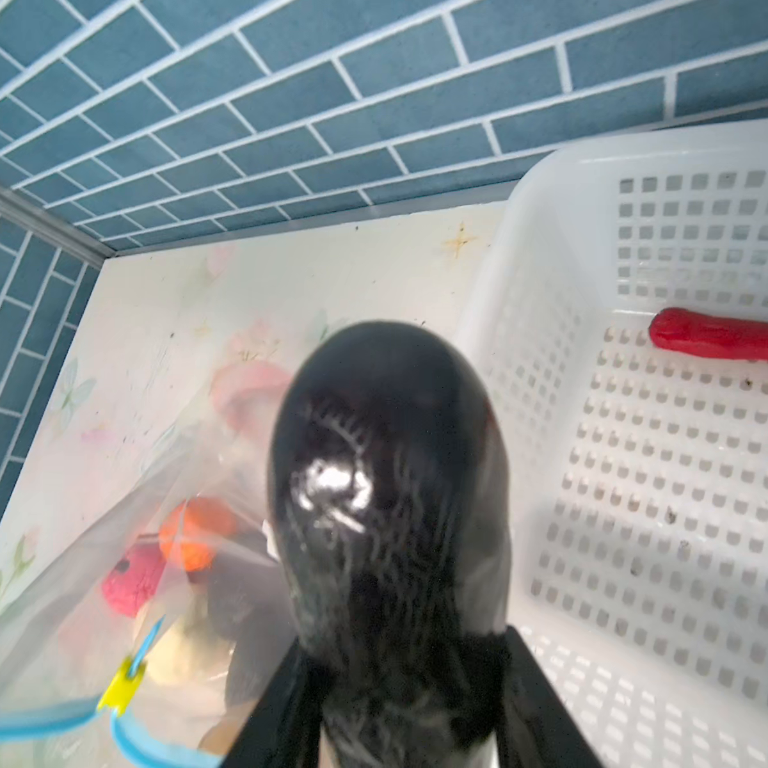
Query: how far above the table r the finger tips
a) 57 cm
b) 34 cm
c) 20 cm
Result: c)
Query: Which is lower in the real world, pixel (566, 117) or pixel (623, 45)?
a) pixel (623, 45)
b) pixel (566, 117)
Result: b)
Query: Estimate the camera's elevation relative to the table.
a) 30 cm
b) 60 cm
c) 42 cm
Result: a)
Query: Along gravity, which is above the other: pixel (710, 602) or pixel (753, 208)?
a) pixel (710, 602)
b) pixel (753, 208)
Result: b)
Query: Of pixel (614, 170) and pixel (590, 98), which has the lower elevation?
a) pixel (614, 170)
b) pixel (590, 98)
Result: b)
